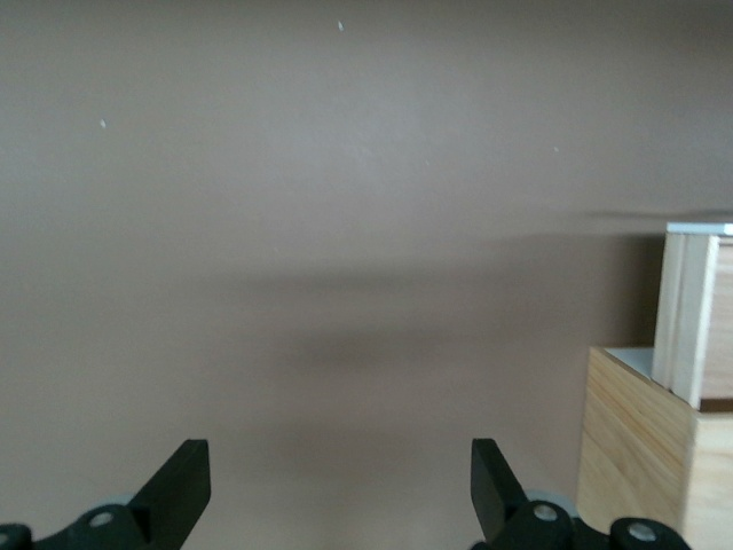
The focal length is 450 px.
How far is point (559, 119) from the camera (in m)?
0.55
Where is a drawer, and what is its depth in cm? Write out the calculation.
Location: (694, 315)
Edge pixels: (692, 224), (692, 405)
Size in the image = 405 - 224 = 181 px
Physical size ≈ 18.2 cm
Depth = focal length × physical size / size in the image = 450 × 18.2 / 181 = 45.2 cm
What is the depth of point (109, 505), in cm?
10.9
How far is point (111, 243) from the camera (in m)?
0.58
